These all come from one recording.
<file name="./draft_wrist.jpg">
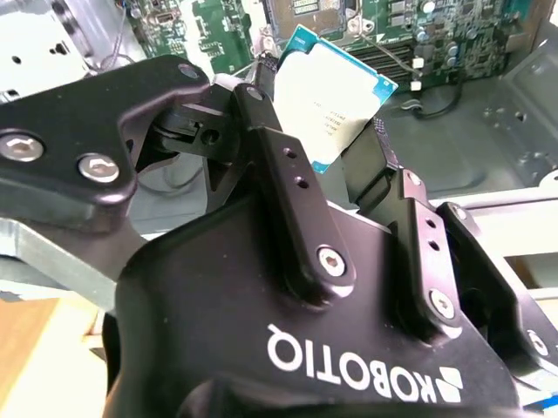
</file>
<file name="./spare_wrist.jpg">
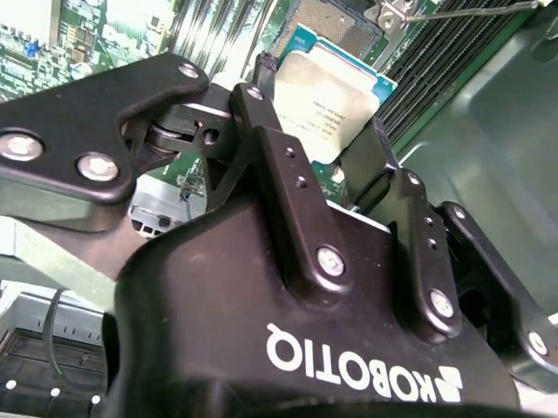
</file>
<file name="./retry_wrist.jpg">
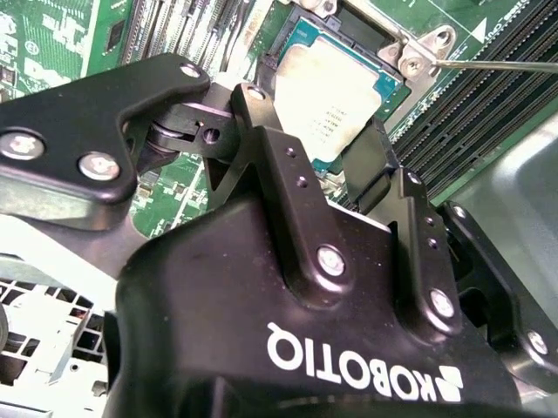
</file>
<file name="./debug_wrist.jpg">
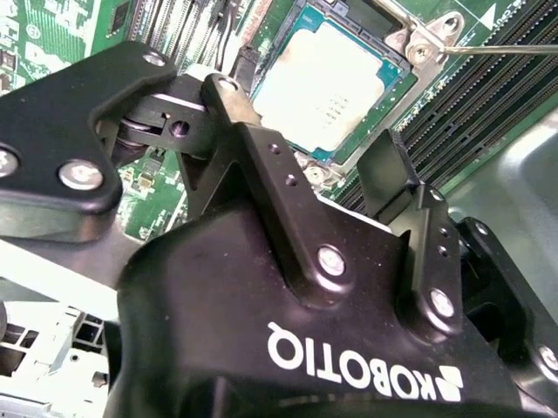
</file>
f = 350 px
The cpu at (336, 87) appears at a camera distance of 13.7 centimeters.
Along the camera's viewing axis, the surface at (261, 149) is 7.7 centimeters out.
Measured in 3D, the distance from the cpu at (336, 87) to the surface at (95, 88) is 9.2 centimeters.
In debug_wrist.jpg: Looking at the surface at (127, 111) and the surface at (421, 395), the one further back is the surface at (127, 111).
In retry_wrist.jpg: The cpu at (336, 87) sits 13.3 centimeters from the camera.
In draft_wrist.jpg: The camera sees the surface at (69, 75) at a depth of 22.9 centimeters.
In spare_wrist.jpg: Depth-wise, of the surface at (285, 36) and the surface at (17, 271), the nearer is the surface at (17, 271).
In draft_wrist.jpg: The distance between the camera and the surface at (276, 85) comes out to 12.3 centimeters.
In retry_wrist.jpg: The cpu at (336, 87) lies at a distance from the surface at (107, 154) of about 9.5 centimeters.
